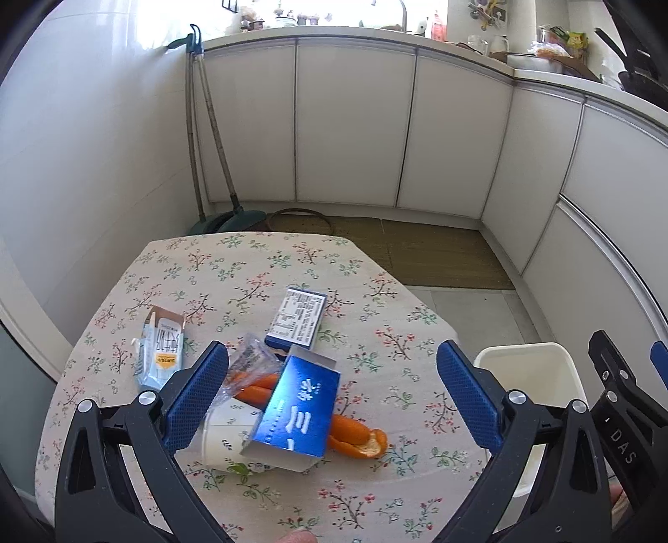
whether the blue carton @ (299, 407) is farther from the viewer than the torn sachet @ (161, 351)
Format: JSON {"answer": false}
what is distance of the table @ (368, 259) to the camera
Give it in m. Format: JSON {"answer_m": 0.460}
When you look at this picture and think about how far things are from the camera, which would you say is nearer, point (301, 451) or point (393, 229)? Format: JSON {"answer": "point (301, 451)"}
What's the depth to the tipped white paper cup @ (228, 435), in m? Format: JSON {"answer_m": 0.191}
